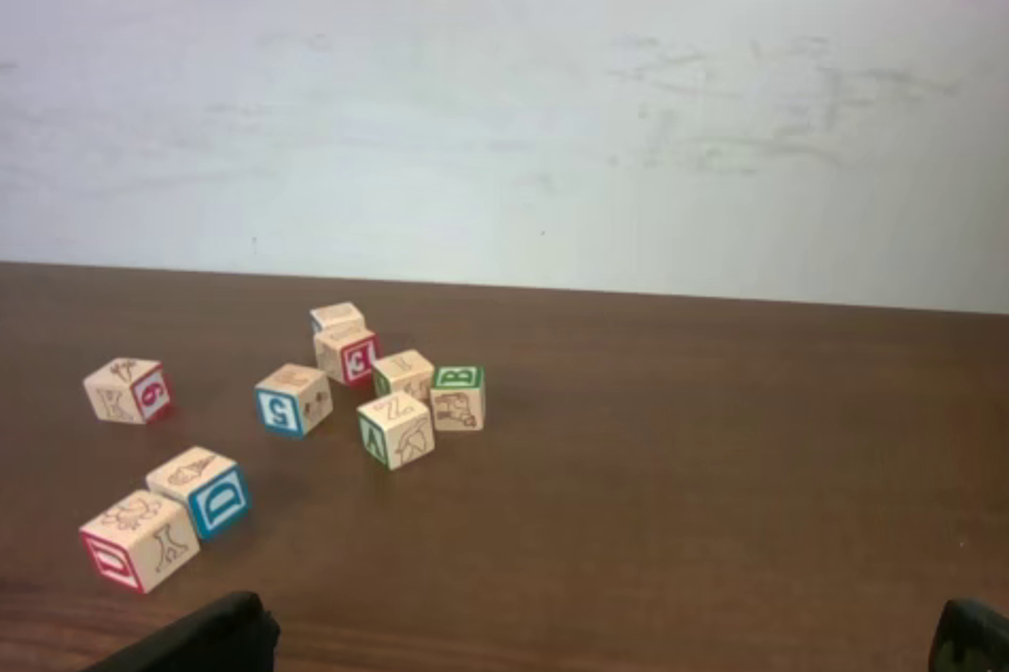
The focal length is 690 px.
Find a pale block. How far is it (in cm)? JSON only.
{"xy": [140, 539], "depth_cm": 29.9}
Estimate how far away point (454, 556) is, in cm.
33.7
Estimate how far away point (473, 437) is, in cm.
42.3
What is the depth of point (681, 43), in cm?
51.9
